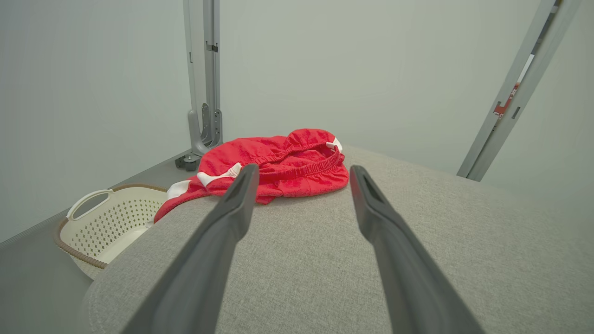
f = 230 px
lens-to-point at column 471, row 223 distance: 12.7 inches
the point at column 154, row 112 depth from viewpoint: 30.4 inches
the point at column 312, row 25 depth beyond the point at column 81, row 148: 5.8 inches
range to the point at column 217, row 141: 43.0 inches
